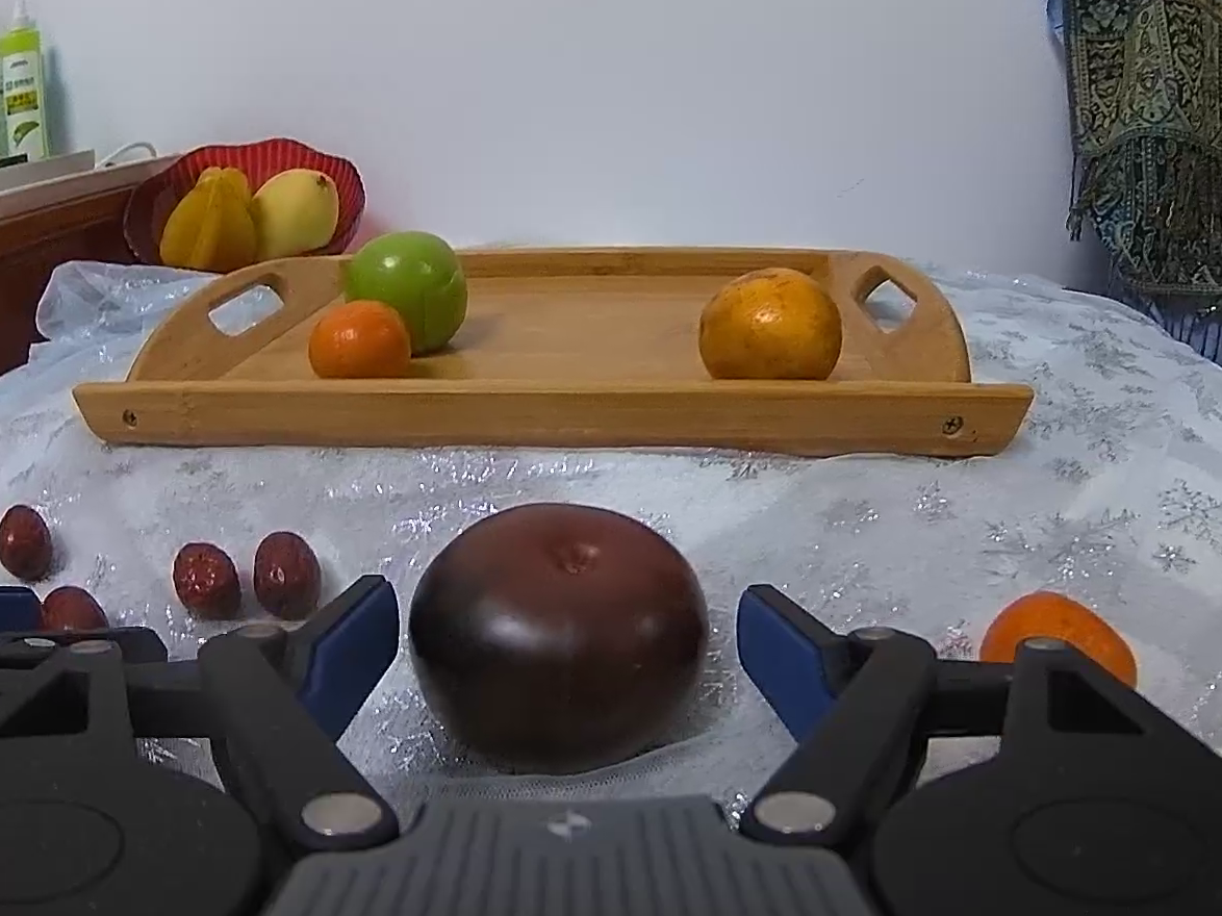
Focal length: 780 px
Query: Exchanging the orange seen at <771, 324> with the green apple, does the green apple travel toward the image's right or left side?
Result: right
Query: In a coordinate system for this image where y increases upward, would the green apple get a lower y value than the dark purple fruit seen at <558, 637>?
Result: no
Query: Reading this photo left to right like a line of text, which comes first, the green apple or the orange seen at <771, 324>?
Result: the green apple
